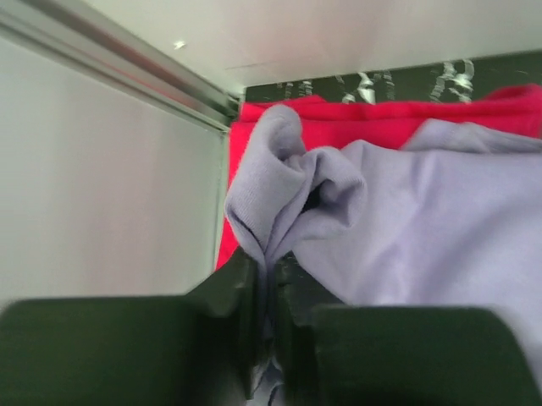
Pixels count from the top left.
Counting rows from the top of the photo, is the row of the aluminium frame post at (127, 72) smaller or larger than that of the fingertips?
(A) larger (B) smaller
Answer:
B
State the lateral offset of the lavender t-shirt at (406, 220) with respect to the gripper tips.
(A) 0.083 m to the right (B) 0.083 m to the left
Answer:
A
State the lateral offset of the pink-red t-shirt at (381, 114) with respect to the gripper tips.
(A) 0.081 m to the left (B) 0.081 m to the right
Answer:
B
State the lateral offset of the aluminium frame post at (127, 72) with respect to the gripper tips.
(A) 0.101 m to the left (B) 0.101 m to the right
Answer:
A
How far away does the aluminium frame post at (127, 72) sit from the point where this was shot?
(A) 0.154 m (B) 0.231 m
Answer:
B
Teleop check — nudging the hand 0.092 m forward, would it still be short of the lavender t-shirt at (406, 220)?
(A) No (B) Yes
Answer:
A
